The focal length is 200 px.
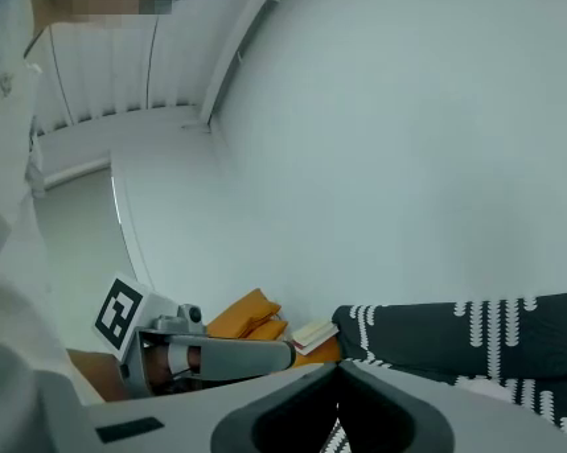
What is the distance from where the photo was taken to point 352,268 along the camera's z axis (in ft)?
3.27

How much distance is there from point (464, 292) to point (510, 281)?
18.4 centimetres

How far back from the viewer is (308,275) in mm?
1317

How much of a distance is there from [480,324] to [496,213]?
1.355ft

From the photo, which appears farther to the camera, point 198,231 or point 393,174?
point 198,231

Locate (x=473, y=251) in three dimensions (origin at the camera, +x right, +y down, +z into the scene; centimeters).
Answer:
(66.0, 6.5, 49.5)

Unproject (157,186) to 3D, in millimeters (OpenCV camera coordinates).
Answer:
(-1134, -375, 1769)

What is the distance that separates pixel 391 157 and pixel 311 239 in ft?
2.21

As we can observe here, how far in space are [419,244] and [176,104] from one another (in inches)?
98.44

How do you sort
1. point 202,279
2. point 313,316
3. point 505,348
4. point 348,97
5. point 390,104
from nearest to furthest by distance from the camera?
point 505,348
point 390,104
point 348,97
point 313,316
point 202,279

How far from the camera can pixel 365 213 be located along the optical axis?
87.5 cm

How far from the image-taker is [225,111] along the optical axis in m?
1.91

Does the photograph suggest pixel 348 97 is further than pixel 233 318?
No

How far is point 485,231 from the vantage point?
45.7 centimetres

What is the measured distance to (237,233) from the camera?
6.261ft

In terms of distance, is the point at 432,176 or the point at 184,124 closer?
the point at 432,176

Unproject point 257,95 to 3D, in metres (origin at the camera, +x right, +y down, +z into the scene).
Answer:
(-0.234, -0.978, 1.443)

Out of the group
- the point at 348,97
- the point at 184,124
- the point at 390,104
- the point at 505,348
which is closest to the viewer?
the point at 505,348

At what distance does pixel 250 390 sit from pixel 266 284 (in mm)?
1849

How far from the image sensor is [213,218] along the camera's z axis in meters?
1.87

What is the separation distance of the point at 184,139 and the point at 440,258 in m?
2.36

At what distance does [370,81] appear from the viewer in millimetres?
739

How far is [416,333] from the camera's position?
0.66 metres
